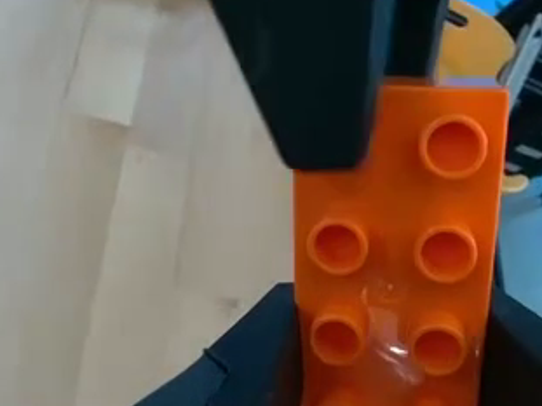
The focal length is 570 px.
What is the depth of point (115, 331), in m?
0.353
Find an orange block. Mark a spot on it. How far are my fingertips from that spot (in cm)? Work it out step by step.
Where the fingertips would meet: pixel (385, 308), depth ≈ 11.0 cm
Orange block: pixel (394, 220), depth ≈ 8.5 cm
Ahead = object depth - fingertip depth = 8.5 - 11.0 = -2.5 cm
Right of the fingertips ≈ -0.1 cm
Down from the fingertips ≈ -1.7 cm
Straight-line distance = sqrt(ahead^2 + right^2 + down^2) = sqrt((-2.5)^2 + (-0.1)^2 + (-1.7)^2) = 3.0 cm
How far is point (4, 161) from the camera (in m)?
0.358
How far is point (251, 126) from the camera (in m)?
0.472
